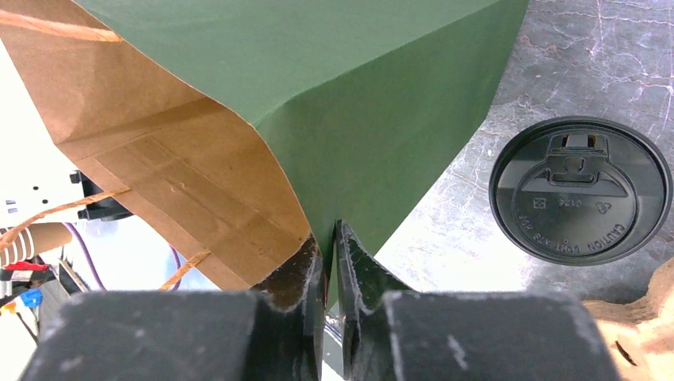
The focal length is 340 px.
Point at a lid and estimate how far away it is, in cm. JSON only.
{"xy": [581, 178], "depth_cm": 19.4}
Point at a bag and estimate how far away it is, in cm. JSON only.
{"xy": [315, 119], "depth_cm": 10.3}
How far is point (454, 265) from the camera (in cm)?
35.7
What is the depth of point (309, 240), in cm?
12.0
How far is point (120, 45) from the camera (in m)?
0.229
